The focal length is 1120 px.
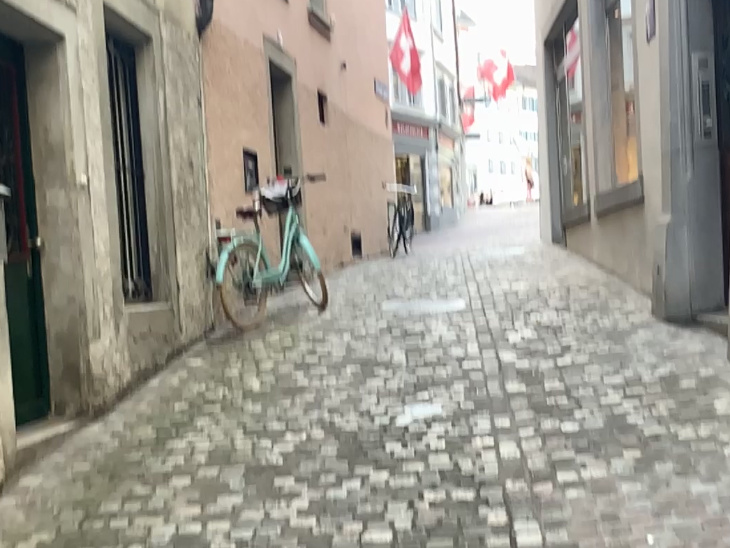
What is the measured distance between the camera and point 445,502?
158 inches

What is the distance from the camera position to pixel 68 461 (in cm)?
490

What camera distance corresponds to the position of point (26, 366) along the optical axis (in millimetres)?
4912

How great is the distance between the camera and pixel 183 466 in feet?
15.5

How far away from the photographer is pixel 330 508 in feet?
13.3

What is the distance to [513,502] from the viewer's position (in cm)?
393

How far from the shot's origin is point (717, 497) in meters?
3.72
